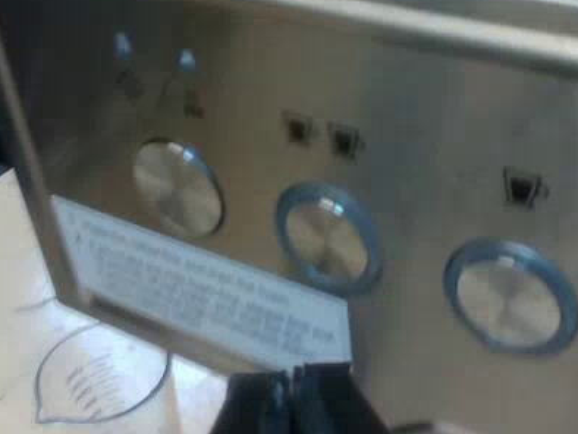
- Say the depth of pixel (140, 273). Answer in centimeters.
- 17.9cm.
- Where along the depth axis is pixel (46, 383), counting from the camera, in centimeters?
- 34.1cm.
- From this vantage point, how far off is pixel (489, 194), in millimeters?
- 120mm.
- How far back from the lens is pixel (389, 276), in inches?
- 5.5in.
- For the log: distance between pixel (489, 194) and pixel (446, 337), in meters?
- 0.030m.
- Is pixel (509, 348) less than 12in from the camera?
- Yes.
